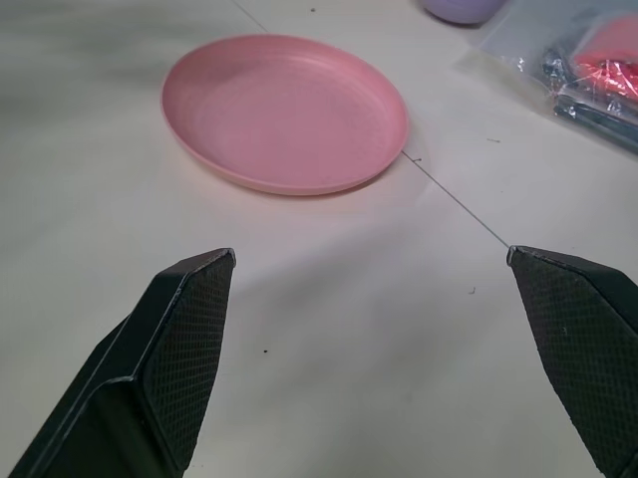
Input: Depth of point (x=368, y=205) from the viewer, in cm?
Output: 30.2 cm
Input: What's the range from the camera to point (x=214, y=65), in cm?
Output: 34.4 cm
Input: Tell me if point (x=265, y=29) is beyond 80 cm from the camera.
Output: no
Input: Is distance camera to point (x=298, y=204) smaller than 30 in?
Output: yes
